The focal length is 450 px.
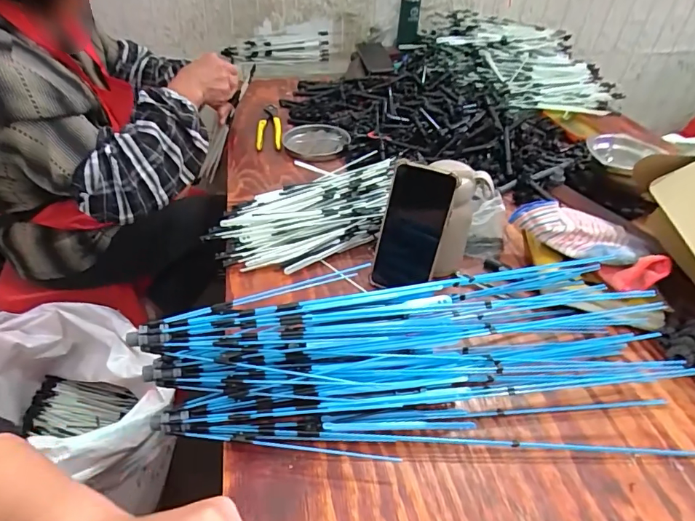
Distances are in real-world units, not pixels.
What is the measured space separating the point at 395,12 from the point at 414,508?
54.09 inches

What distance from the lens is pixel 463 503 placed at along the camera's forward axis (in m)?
0.400

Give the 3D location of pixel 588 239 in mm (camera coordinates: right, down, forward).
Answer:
(306, -27, 603)

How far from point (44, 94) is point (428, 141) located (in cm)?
62.2

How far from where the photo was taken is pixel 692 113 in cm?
194.9

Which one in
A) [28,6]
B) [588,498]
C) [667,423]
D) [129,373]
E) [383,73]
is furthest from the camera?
[383,73]

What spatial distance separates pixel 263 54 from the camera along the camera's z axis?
1.292 m

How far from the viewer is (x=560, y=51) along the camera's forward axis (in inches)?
48.59

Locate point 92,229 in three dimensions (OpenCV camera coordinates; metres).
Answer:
(-0.499, -0.060, 0.836)

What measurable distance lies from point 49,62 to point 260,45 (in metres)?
0.782

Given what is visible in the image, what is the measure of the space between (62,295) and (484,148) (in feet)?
2.862

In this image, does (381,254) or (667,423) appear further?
(381,254)

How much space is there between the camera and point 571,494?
415mm

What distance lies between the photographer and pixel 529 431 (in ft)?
1.493

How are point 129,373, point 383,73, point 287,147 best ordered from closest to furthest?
point 129,373, point 287,147, point 383,73

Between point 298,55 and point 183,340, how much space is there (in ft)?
3.766

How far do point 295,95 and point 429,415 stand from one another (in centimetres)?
86.2

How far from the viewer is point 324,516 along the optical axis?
1.252 ft

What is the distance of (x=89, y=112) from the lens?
0.642 metres

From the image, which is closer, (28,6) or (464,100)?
(28,6)

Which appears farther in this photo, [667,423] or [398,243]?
[398,243]

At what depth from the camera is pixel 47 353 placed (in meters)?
0.892

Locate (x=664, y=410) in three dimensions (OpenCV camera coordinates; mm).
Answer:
(322, 153, 489)
